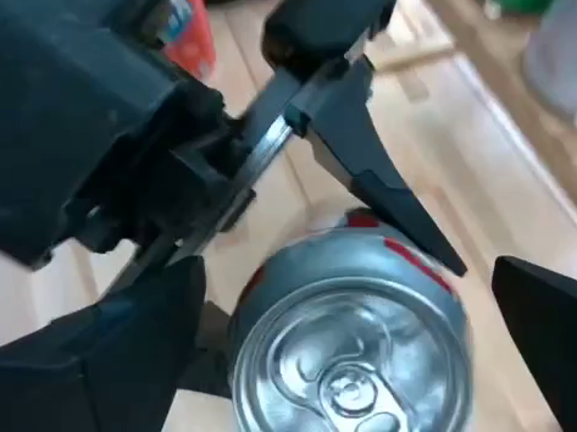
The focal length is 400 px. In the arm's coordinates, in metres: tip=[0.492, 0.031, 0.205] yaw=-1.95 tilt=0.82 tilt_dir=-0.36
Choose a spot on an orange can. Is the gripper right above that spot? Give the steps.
Orange can: at (187, 36)
Where the gripper would land: (359, 276)
Gap right in the image ≈ -0.134 m
Gap up in the image ≈ 0.260 m
Image right, in the arm's axes = (cos(yaw), sin(yaw)) = (cos(-1.95), sin(-1.95)) = (-0.370, -0.929)
Image up, in the arm's axes = (-sin(yaw), cos(yaw)) = (0.929, -0.370)
Move = gap right × image right + gap up × image up = -0.134 × (-0.370, -0.929) + 0.260 × (0.929, -0.370) = (0.291, 0.028) m
New position = tip + move = (0.492, 0.031) + (0.291, 0.028) = (0.783, 0.059) m
Length of the move = √(0.291² + 0.028²) = 0.292 m
Lined up (within 0.02 m)? 0.292 ≥ 0.02, so no
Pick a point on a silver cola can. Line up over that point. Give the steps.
Silver cola can: at (350, 342)
Where the gripper would land: (359, 276)
Gap right in the image ≈ -0.003 m
Gap up in the image ≈ -0.019 m
Image right, in the arm's axes = (cos(yaw), sin(yaw)) = (cos(-1.95), sin(-1.95)) = (-0.370, -0.929)
Image up, in the arm's axes = (-sin(yaw), cos(yaw)) = (0.929, -0.370)
Move = gap right × image right + gap up × image up = -0.003 × (-0.370, -0.929) + (-0.019) × (0.929, -0.370) = (-0.017, 0.010) m
New position = tip + move = (0.492, 0.031) + (-0.017, 0.010) = (0.475, 0.041) m
Length of the move = √((-0.017)² + 0.010²) = 0.01972 m
Lined up to begin with (within 0.02 m)? 0.01972 < 0.02, so yes
